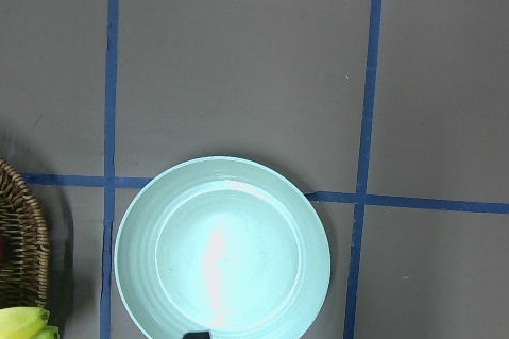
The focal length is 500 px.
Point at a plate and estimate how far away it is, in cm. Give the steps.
Position in the image: (221, 251)
Edges: (119, 229), (326, 292)
Size in pixels = sqrt((326 - 119)^2 + (292 - 229)^2) = 216 px
True size ≈ 19.9 cm
Distance = focal length * true size / size in pixels = 500 * 19.9 / 216 = 46.1 cm
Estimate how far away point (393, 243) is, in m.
0.48
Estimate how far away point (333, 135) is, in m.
0.47
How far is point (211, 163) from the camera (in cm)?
45.2
